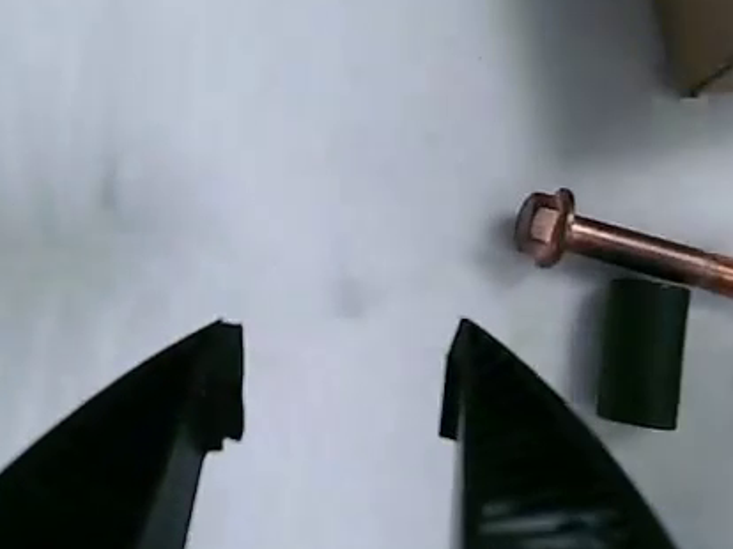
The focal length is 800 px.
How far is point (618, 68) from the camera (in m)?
0.213
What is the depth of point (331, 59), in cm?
21.9
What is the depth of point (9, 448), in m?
0.211
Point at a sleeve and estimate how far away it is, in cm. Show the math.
Pixel: (647, 349)
Edge pixels: (635, 425), (649, 280)
Apparent span = sqrt((649 - 635)^2 + (425 - 280)^2) = 146 px
Physical span: about 3.4 cm
Depth = focal length * physical span / apparent span = 800 * 3.4 / 146 = 18.6 cm
